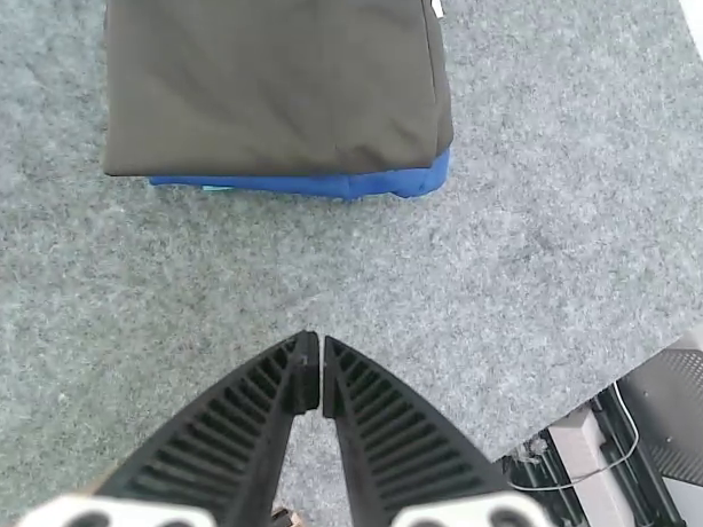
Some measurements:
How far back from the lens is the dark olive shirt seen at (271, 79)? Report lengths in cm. 22.6 centimeters
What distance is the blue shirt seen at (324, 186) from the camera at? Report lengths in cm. 25.2 centimeters
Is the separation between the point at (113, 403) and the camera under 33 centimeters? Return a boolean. true
